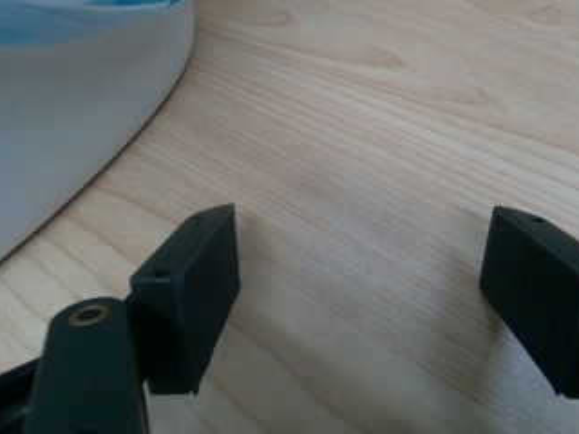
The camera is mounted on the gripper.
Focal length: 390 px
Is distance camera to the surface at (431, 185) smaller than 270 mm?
yep
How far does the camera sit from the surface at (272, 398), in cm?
9.4 cm
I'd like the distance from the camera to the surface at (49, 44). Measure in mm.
89 mm
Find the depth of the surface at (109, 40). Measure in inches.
4.0 in
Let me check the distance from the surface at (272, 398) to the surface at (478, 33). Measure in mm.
152 mm
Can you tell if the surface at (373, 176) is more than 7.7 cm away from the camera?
yep
